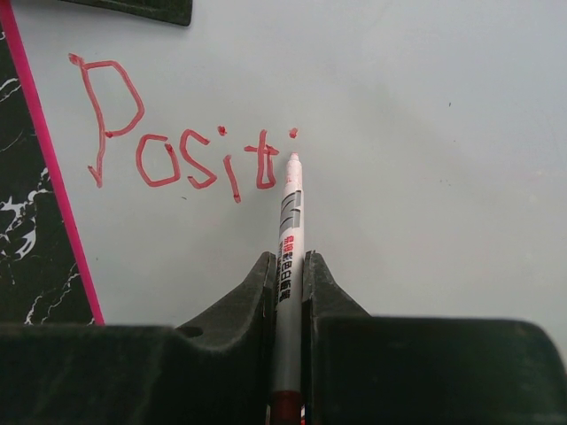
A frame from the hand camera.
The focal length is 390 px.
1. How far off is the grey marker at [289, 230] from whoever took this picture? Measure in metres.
0.14
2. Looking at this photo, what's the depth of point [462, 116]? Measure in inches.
8
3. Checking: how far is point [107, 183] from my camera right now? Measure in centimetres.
22
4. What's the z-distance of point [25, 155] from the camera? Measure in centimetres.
39
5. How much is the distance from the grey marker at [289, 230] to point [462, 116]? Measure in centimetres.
12
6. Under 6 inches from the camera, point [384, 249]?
No.
